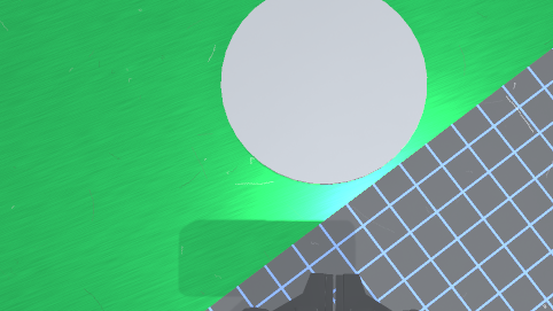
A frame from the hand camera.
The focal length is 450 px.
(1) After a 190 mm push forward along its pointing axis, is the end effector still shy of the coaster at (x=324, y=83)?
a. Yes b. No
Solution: b.
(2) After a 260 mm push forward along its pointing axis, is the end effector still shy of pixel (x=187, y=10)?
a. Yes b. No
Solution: b.
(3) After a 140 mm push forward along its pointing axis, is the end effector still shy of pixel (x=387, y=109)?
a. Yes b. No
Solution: b.
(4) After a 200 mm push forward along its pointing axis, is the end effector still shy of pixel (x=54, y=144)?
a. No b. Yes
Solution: a.
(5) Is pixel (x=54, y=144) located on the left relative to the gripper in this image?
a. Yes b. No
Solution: a.
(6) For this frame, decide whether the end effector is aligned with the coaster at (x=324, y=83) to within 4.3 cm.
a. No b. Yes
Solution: b.
